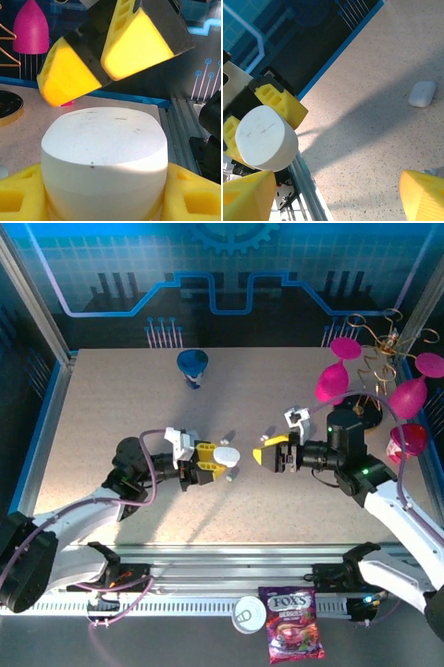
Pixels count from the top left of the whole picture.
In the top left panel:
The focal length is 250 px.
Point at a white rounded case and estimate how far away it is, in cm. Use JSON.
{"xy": [103, 159], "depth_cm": 6.7}
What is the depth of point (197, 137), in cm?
55.1
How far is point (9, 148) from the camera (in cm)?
47.5
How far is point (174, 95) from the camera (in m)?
0.748
